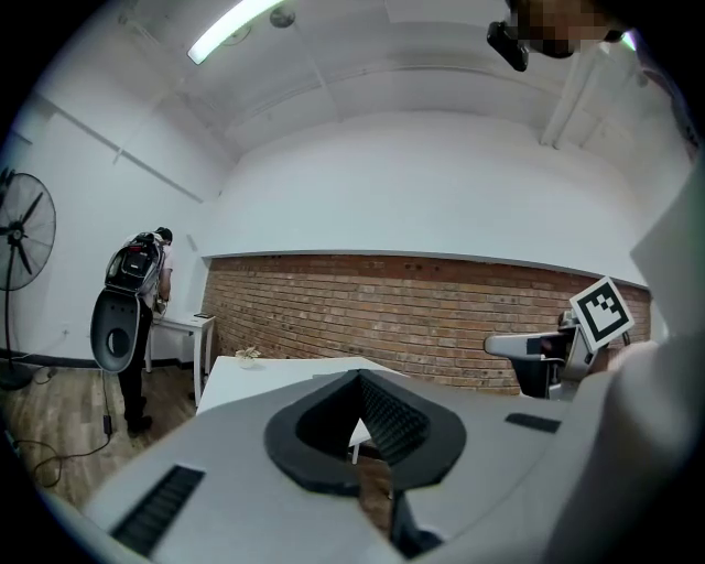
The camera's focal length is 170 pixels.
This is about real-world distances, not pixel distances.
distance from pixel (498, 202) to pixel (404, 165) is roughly 0.719 m
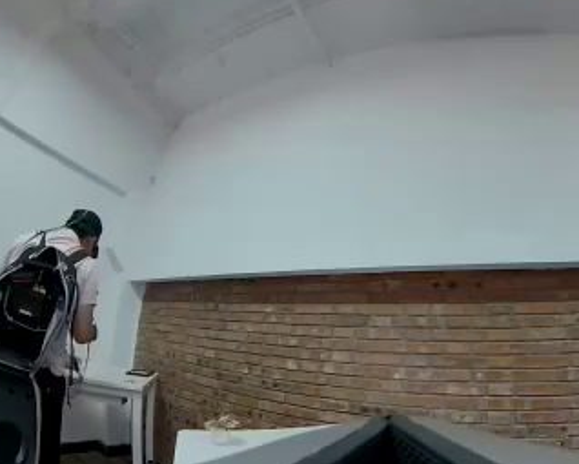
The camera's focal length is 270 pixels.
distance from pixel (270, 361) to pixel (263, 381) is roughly 0.117 m
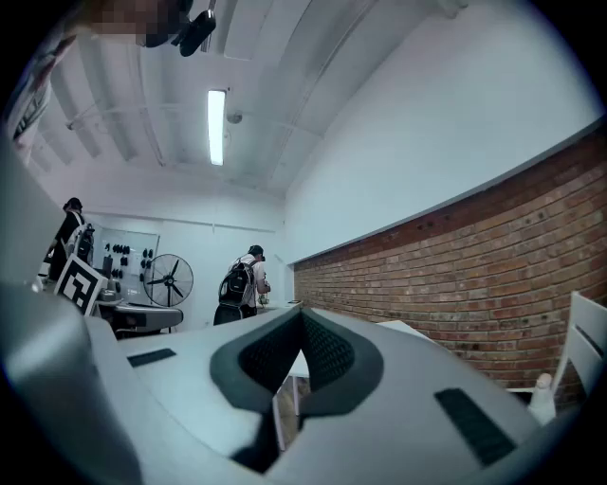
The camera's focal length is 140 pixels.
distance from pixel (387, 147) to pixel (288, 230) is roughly 2.217 m
